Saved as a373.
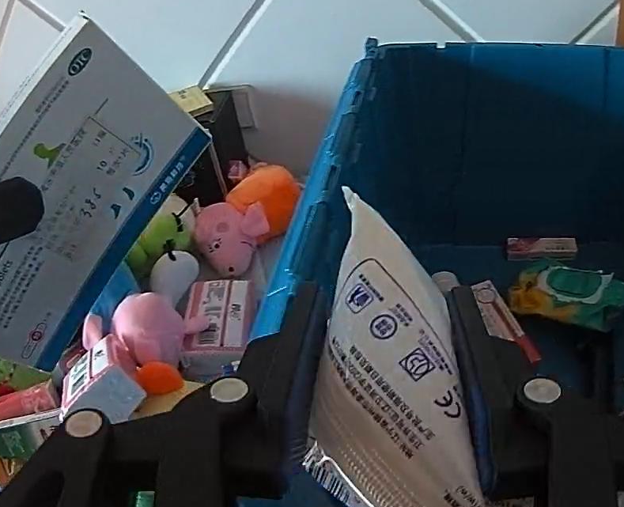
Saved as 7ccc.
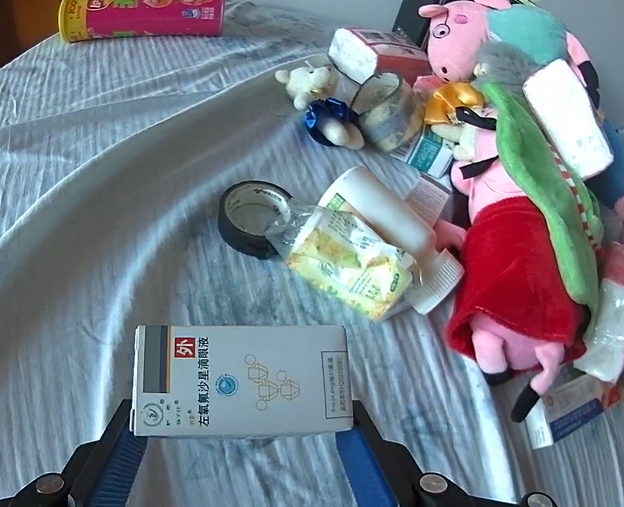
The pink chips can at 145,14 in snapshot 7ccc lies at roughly 38 cm from the camera.
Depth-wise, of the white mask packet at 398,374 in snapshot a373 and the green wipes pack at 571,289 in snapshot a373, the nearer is the white mask packet.
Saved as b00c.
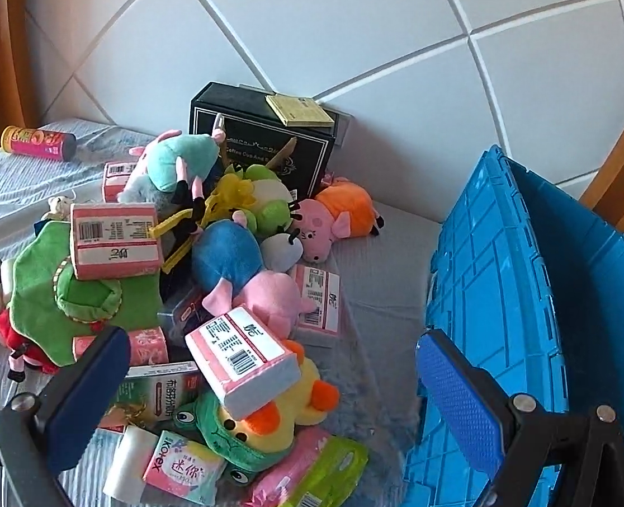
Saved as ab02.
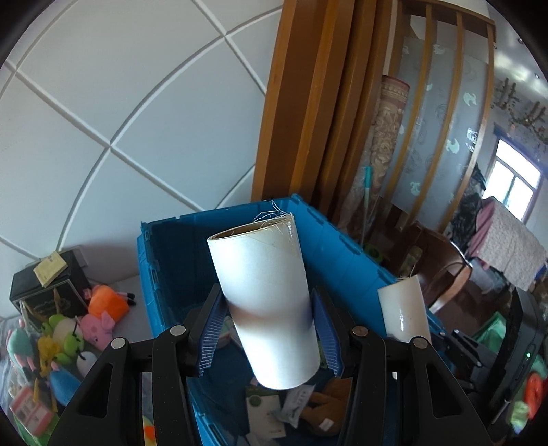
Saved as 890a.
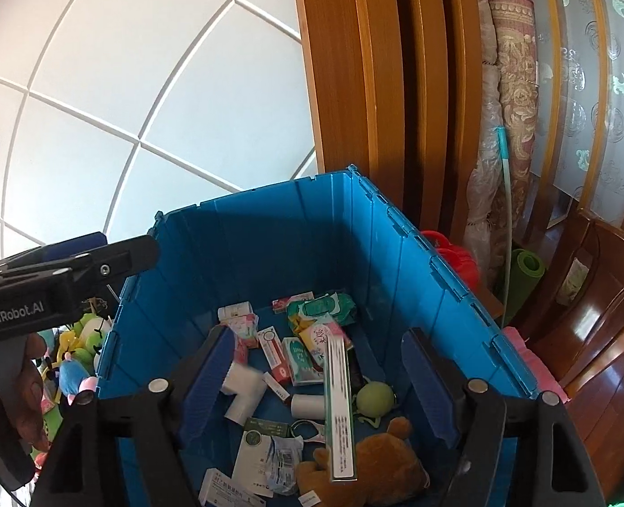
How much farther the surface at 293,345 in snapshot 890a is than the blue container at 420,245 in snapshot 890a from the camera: 22 cm.
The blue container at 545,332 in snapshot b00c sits 26 cm from the camera.
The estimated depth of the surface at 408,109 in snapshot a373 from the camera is 57 cm.
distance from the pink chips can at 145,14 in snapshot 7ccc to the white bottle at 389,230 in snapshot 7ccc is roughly 40 cm
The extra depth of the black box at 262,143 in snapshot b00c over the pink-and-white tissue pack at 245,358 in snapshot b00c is 28 cm.
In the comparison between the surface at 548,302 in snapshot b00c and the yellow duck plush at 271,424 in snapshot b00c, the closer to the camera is the surface at 548,302 in snapshot b00c.
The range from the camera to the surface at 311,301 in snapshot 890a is 63 cm.
